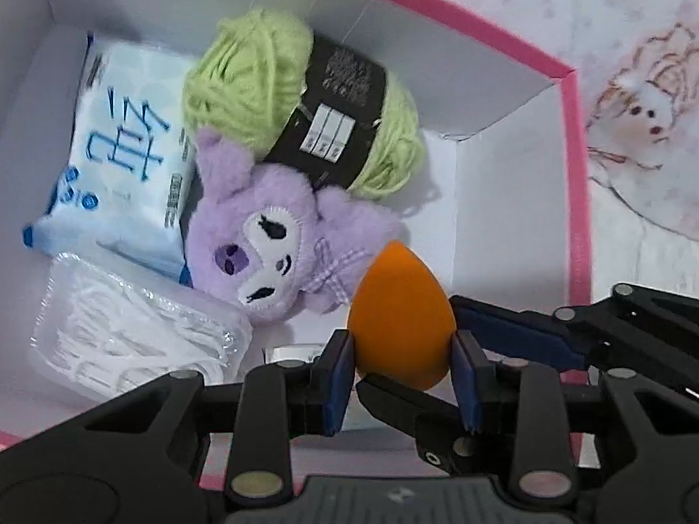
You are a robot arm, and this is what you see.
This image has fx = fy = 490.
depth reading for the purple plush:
8 inches
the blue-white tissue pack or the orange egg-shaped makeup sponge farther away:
the blue-white tissue pack
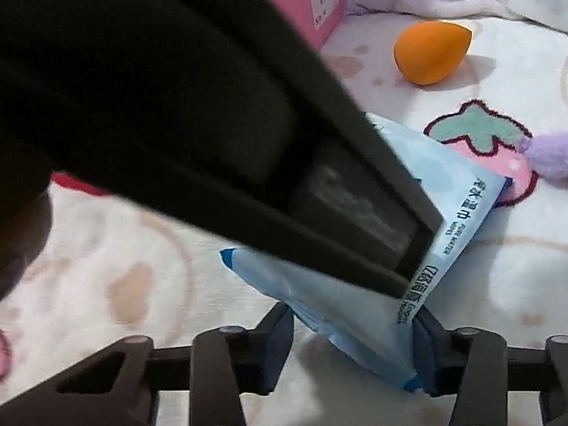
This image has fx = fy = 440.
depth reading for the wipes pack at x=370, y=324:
5 inches
